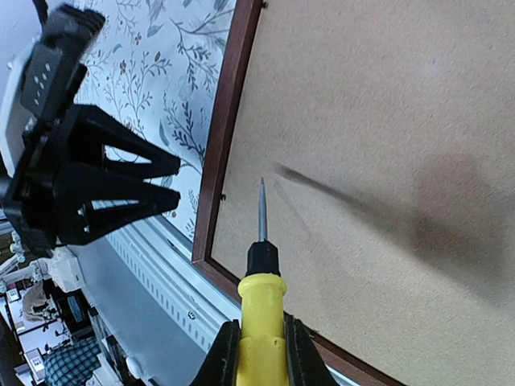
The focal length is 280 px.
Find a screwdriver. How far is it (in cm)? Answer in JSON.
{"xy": [261, 357], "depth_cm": 7.4}
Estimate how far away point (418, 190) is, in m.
0.117
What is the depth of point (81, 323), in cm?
257.7
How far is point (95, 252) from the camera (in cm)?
48.3
